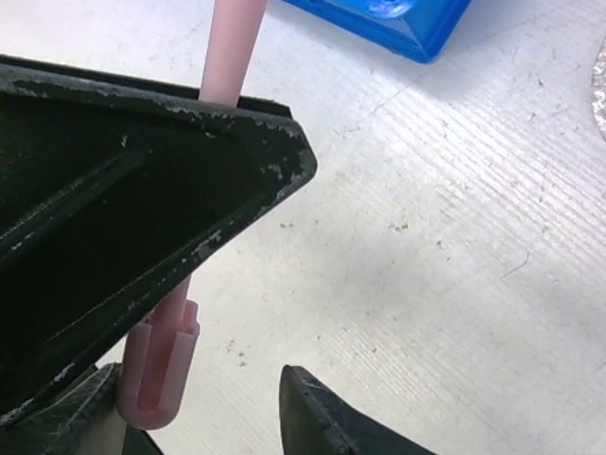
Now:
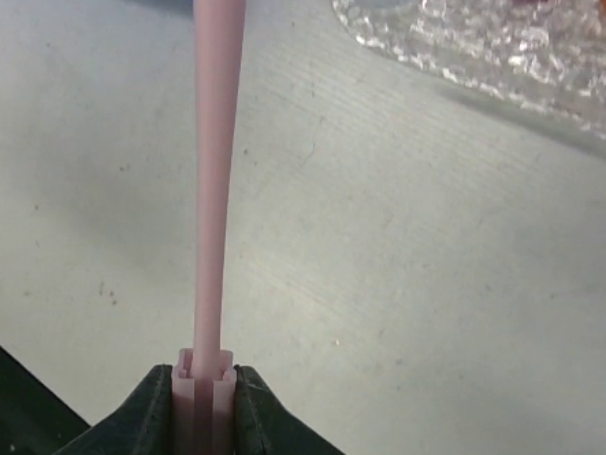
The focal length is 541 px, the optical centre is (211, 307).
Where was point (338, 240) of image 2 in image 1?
[533, 368]
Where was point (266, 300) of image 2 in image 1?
[425, 410]
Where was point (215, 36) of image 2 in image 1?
moved
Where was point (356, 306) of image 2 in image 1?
[538, 446]
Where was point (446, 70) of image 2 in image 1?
out of view
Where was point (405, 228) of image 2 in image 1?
out of view
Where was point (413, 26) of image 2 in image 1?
out of view
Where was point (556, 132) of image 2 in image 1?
out of view
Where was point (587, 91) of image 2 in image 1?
out of view
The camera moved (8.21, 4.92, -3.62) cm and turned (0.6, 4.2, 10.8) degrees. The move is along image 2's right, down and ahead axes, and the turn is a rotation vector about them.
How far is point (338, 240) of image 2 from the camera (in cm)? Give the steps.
Match in image 1: (533, 368)
Lens distortion: small
Corrected for the turn = (533, 368) rotated by (-0.6, -4.2, -10.8) degrees = (488, 316)
Shift in x = 488 - 338 = 150 px
Pixels from centre = 488 - 211 = 277 px
Depth = (focal length * move right - pixels from centre * move ahead) / shift = (541 * 8.21 - 277 * (-3.62)) / 150 = (4441.61 - (-1002.74)) / 150 = 5444.35 / 150 = 36.3 cm
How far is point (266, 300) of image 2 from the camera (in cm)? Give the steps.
Match in image 1: (425, 410)
Lens distortion: small
Corrected for the turn = (425, 410) rotated by (-0.6, -4.2, -10.8) degrees = (396, 376)
Shift in x = 396 - 266 = 130 px
Pixels from centre = 396 - 211 = 185 px
Depth = (focal length * move right - pixels from centre * move ahead) / shift = (541 * 8.21 - 185 * (-3.62)) / 130 = (4441.61 - (-669.7)) / 130 = 5111.31 / 130 = 39.3 cm
